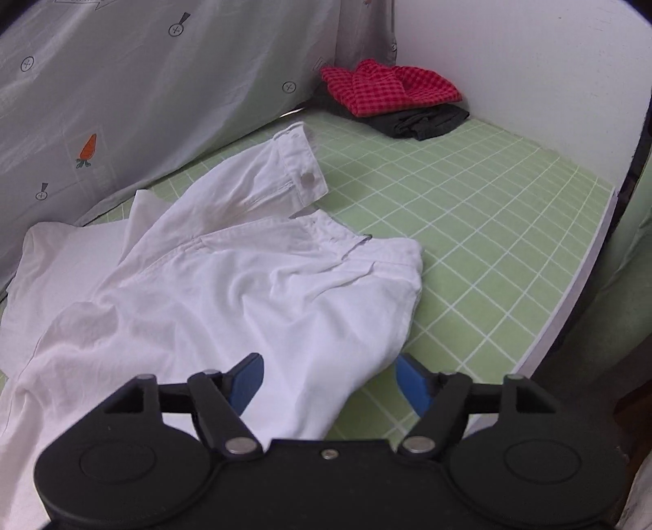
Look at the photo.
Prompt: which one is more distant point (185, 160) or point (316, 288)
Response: point (185, 160)

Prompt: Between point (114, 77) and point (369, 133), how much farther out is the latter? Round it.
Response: 21cm

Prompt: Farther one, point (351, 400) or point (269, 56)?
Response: point (269, 56)

